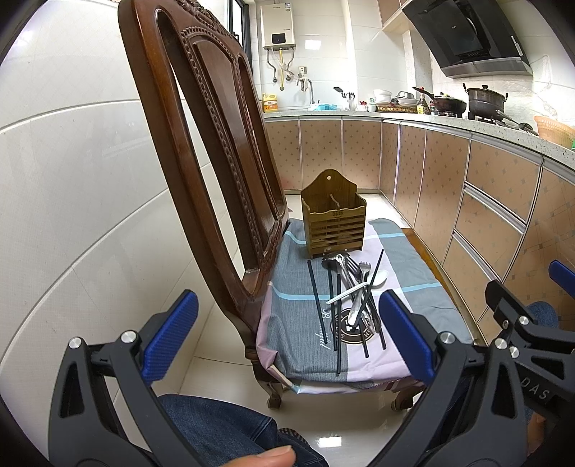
Of the spot at (431, 94) and the brown wooden utensil holder at pixel (333, 223), the lower depth value goes to the brown wooden utensil holder at pixel (333, 223).
The distance from the cloth-covered chair seat at pixel (298, 323) to the brown wooden utensil holder at pixel (333, 223) is 236 mm.
A straight line from the spot at (296, 82) to the spot at (251, 321) would be 2372 mm long.
The estimated depth of the cloth-covered chair seat at pixel (298, 323) from the camera is 363 mm.
The straight-line distance between the spot at (362, 51) and the spot at (266, 53) is 999 mm.
The camera depth at the spot at (357, 132) is 1754 mm.
From the viewpoint of this photo, the spot at (362, 51) is 1515 mm away.
